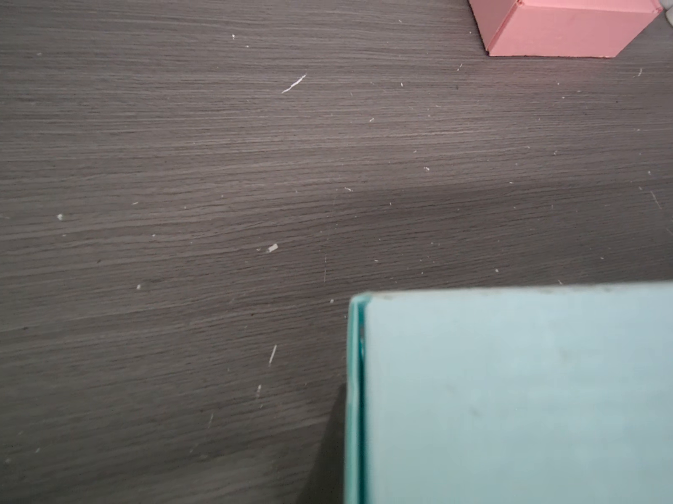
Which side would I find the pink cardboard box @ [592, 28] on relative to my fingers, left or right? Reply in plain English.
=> The answer is right.
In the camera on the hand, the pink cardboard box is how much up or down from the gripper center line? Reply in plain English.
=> Around 13.3 centimeters up, I think.
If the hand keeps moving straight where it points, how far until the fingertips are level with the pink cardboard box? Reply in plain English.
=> Around 23.5 centimeters forward.
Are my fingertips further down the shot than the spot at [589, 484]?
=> No.
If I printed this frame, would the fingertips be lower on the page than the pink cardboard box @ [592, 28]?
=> Yes.
